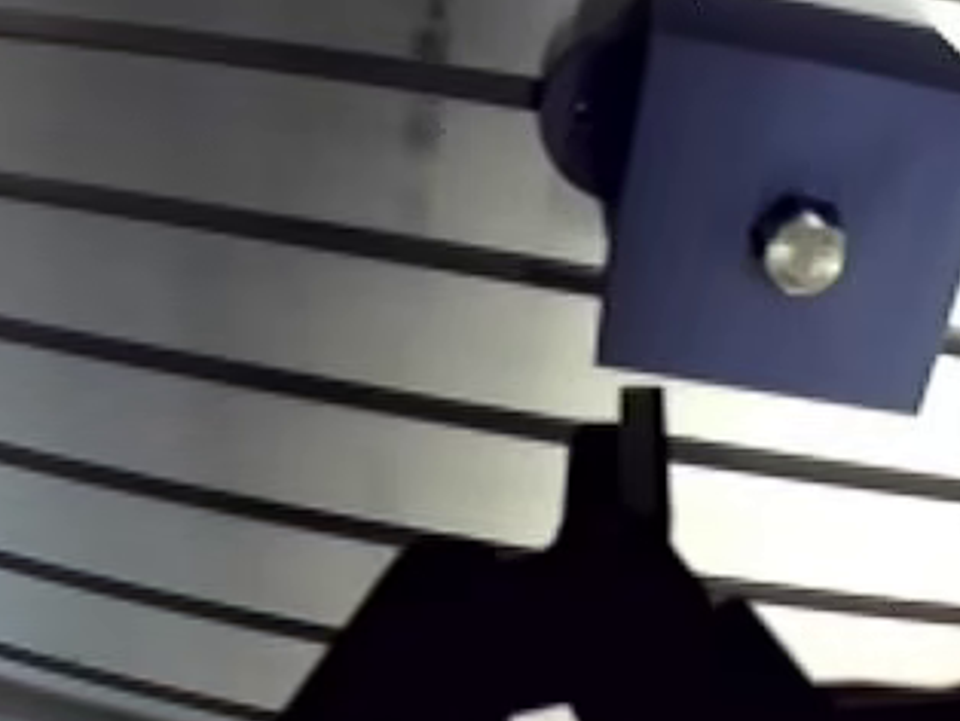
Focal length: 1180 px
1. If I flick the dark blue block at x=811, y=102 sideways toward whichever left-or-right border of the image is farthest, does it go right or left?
left
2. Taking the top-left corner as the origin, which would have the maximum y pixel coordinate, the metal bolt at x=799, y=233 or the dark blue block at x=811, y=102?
the metal bolt
